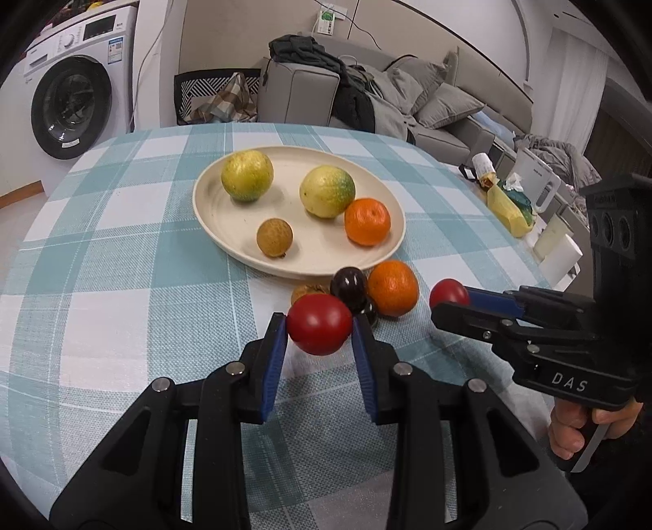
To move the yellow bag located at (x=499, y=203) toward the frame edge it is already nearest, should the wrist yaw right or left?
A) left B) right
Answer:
A
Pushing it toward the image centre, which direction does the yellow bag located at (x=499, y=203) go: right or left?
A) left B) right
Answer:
A
